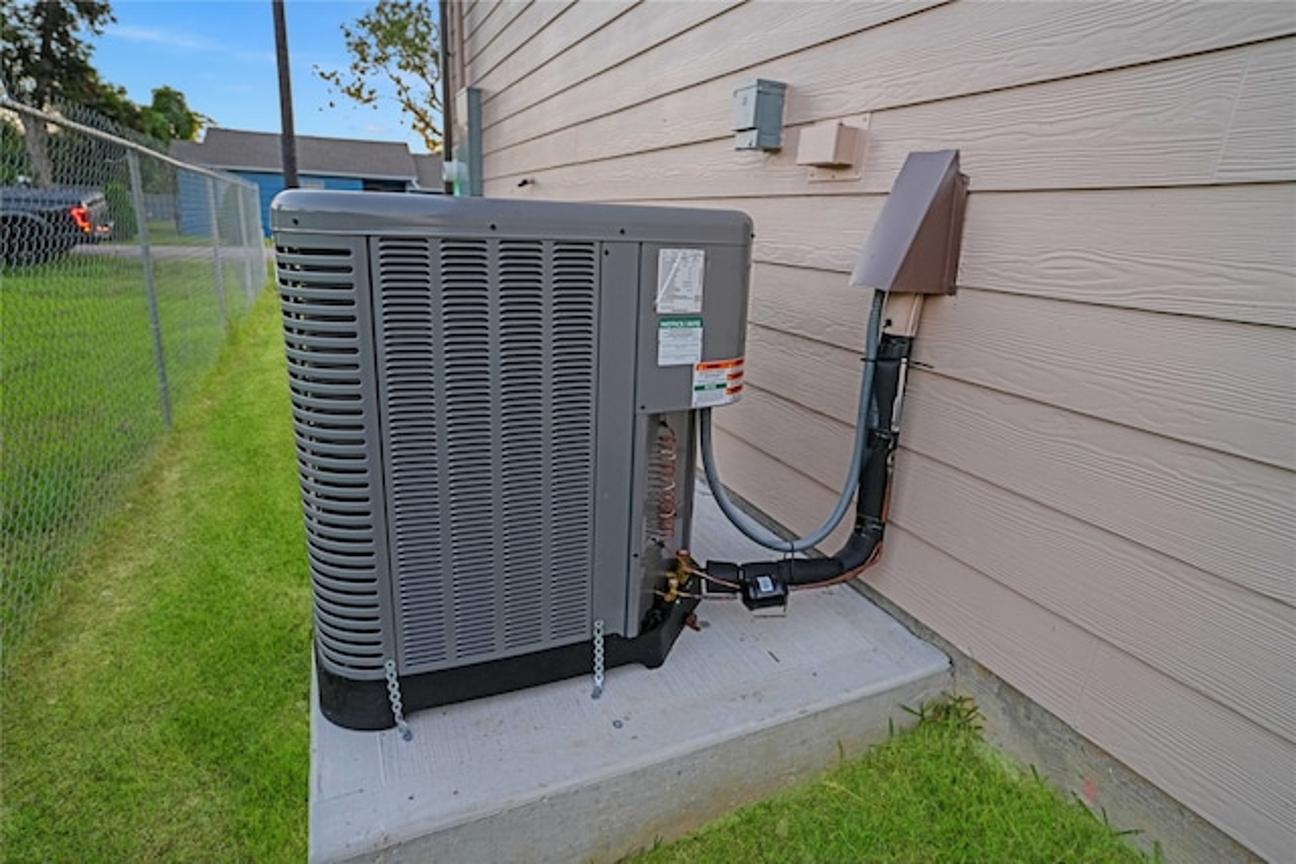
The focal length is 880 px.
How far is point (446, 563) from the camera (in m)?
1.463
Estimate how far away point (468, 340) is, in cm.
136.4
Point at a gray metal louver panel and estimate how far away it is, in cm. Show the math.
Location: (489, 444)
Opposite edges: (484, 241), (489, 658)
Span in pixels = sqrt((489 - 484)^2 + (658 - 241)^2) = 417 px
Actual span ≈ 68.0 cm
Distance from the camera = focal length * actual span / span in pixels = 880 * 68.0 / 417 = 143.5 cm
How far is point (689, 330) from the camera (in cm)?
151.6
